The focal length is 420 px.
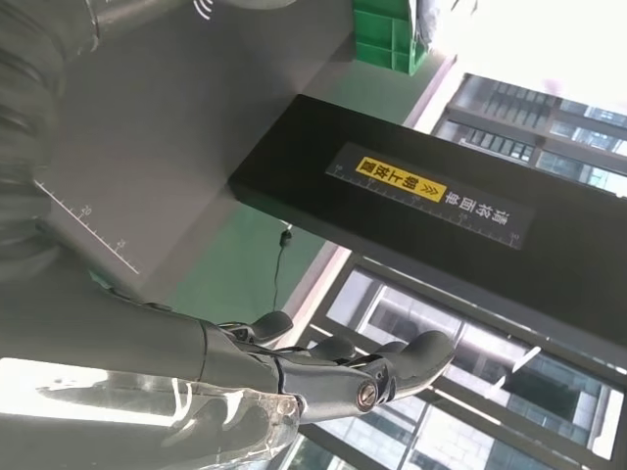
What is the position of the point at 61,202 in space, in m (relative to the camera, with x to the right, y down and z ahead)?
(-0.169, -0.022, 0.292)

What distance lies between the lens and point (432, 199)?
1.221ft

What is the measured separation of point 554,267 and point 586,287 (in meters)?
0.026

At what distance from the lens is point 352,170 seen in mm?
404

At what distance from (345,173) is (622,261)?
0.242 meters

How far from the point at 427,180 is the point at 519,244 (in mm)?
98

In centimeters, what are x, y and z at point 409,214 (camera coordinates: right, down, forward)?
(8.5, -1.8, 37.0)

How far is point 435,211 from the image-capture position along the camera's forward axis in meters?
0.366

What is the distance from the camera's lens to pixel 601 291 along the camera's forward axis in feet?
0.989

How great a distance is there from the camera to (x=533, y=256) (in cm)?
32.7

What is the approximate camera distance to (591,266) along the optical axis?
0.312 m

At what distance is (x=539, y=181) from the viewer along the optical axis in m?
0.360

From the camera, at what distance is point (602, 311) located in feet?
0.966

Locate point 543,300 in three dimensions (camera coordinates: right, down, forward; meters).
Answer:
(0.175, 0.050, 0.309)

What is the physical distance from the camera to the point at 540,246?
32.9 centimetres
